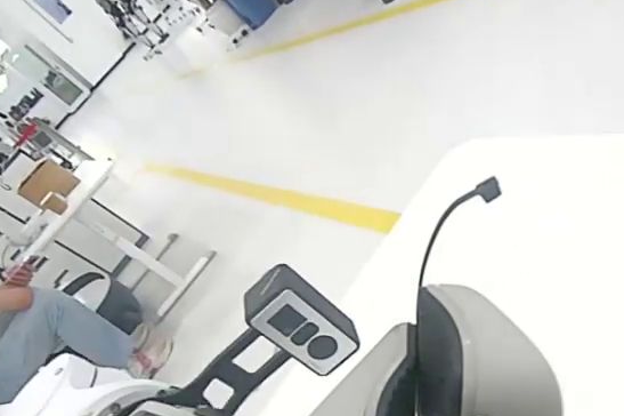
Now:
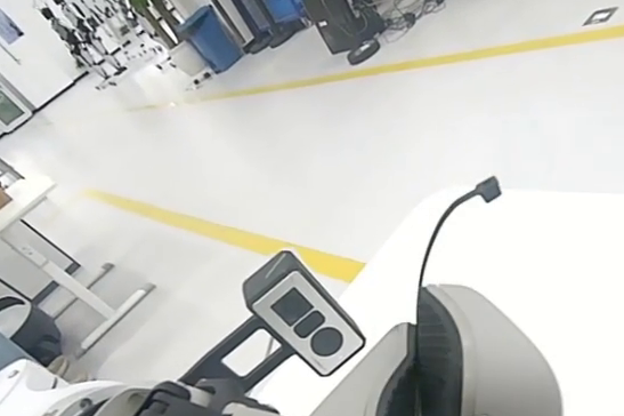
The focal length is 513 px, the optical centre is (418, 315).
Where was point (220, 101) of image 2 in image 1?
[260, 58]
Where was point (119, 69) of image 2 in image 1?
[162, 36]
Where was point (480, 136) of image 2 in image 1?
[522, 69]
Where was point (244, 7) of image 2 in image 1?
out of view
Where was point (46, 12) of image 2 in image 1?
out of view
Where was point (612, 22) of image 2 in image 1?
out of view
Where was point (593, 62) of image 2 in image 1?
out of view
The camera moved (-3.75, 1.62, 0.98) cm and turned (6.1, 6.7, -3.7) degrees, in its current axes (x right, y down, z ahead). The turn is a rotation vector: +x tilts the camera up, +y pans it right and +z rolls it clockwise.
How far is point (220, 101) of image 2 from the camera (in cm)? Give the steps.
Same point in image 1: (260, 58)
Lens distortion: small
Corrected for the turn = (260, 58) rotated by (-6.1, -6.7, 3.7) degrees = (216, 103)
Parallax in x = 216 - 220 = -4 px, too small to triangulate
Depth by eye ≈ 457.7 cm
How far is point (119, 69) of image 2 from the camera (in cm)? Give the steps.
Same point in image 1: (162, 36)
Lens distortion: small
Corrected for the turn = (162, 36) rotated by (-6.1, -6.7, 3.7) degrees = (116, 70)
Parallax in x = 116 - 119 = -3 px, too small to triangulate
Depth by eye ≈ 575.5 cm
